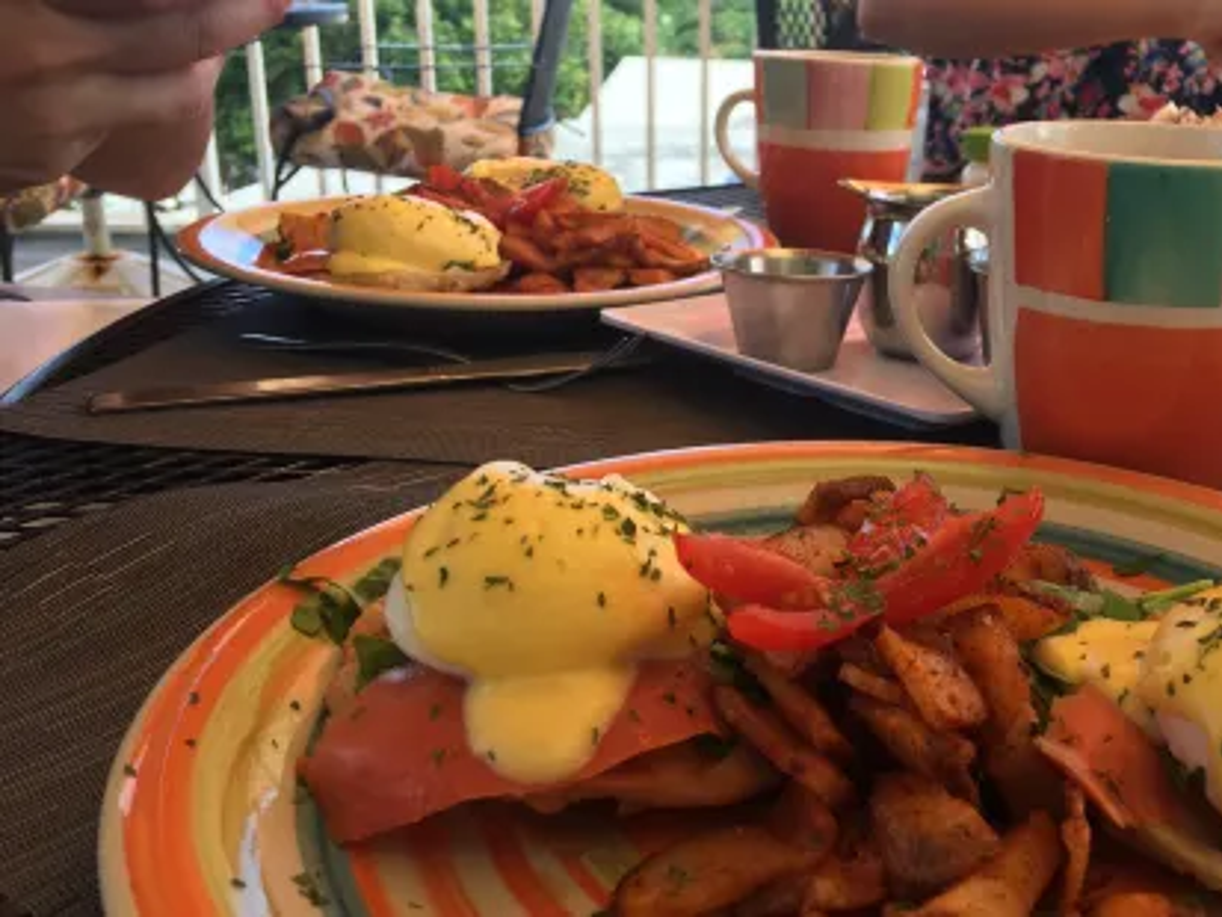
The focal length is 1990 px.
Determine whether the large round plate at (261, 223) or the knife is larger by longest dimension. my pick is the large round plate
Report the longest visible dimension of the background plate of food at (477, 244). 23.4 centimeters.
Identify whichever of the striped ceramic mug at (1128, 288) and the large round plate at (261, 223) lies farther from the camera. The large round plate is further away.
